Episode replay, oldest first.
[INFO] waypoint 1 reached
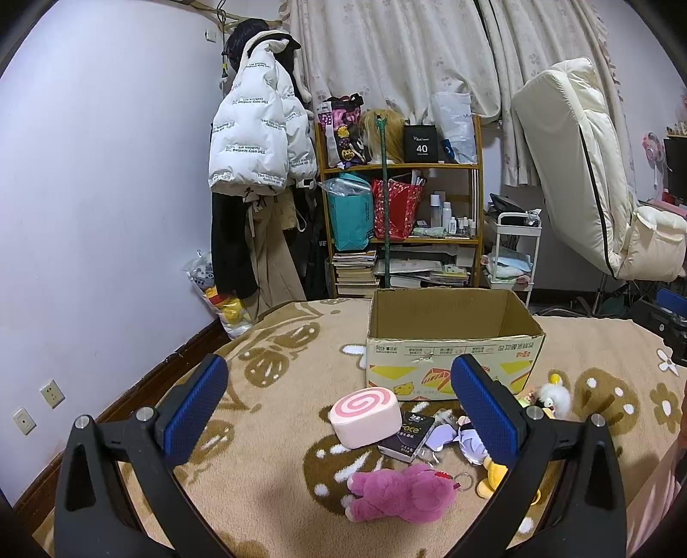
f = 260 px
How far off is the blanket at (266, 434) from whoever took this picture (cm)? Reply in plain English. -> It's roughly 30.5cm from the lens.
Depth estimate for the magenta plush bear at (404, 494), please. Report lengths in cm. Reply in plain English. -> Roughly 18.9cm from the viewpoint.
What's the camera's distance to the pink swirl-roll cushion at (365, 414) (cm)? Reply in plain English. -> It's 26.4cm away.
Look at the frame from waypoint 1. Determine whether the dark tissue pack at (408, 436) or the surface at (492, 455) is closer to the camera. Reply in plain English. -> The surface at (492, 455), by the look of it.
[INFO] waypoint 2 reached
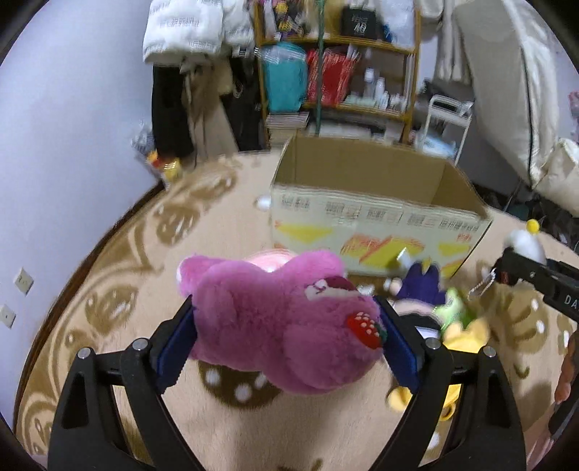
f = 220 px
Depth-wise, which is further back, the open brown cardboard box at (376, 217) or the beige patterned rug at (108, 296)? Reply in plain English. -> The beige patterned rug, by depth.
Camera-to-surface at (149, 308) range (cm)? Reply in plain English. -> 23.3cm, roughly.
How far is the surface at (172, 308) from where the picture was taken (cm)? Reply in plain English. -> I'd estimate 23.4cm.
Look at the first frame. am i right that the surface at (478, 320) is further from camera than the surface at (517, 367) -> Yes
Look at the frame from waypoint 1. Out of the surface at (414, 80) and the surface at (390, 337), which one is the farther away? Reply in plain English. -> The surface at (414, 80), it's more distant.
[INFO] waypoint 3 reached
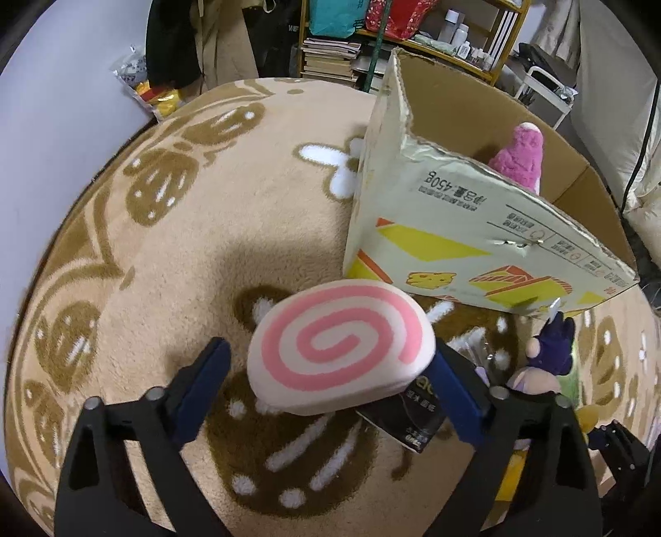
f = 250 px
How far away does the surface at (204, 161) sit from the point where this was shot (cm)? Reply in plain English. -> It's about 21.4cm away.
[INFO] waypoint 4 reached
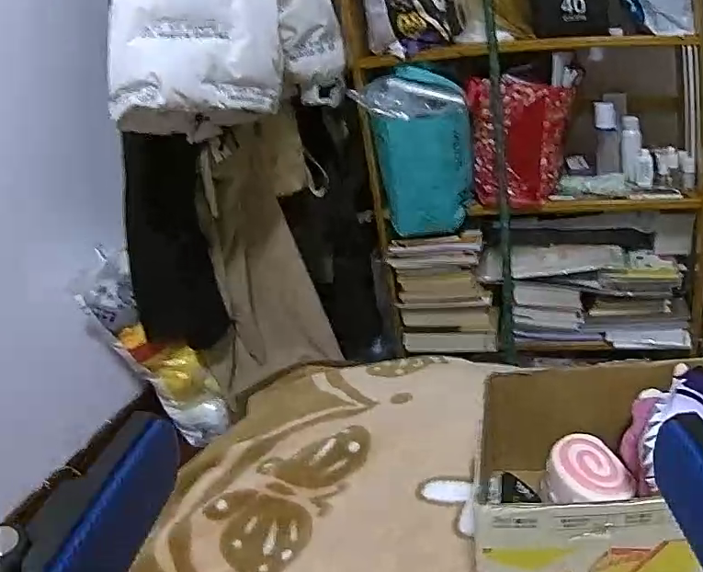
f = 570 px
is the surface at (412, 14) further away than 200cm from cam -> No
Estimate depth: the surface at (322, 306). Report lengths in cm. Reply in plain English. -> The camera is 127.4cm from the surface at (322, 306).
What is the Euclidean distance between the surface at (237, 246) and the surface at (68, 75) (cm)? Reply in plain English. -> Roughly 54.6cm.
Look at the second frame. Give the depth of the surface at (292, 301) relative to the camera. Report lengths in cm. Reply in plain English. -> It's 9.0cm away.
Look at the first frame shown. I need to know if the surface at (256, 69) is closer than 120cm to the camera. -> Yes
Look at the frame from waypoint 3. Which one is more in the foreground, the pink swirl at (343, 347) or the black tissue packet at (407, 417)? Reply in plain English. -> The pink swirl, I think.
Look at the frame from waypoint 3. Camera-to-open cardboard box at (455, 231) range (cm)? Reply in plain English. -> Looks like 9.9cm.
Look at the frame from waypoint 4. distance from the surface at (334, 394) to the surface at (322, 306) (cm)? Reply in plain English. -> Straight line: 62.5cm.
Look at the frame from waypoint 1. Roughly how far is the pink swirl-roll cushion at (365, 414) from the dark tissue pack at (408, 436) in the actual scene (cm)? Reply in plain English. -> Somewhere around 6.3cm.
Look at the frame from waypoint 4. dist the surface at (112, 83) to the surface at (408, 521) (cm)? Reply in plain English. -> It comes to 70.5cm.
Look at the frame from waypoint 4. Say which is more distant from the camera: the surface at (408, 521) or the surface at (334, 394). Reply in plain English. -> Farther: the surface at (334, 394)
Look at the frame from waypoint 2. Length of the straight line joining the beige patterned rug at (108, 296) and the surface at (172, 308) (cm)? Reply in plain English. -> Estimated: 13.3cm.
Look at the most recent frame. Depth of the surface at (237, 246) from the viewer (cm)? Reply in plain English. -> Approximately 116.2cm.
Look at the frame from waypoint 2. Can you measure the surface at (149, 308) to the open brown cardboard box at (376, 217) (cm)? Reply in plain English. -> 27.9cm or so.
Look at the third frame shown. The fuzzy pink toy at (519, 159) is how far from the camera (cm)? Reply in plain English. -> Approximately 13.9cm.
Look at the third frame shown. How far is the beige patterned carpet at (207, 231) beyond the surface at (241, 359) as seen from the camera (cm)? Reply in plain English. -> I'd say 3.7cm.
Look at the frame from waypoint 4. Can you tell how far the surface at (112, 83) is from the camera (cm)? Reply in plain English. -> 75.0cm from the camera.
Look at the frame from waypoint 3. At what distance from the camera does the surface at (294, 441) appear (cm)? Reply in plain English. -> 12.7cm.
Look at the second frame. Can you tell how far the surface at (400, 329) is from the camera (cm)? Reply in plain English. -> Roughly 7.5cm.
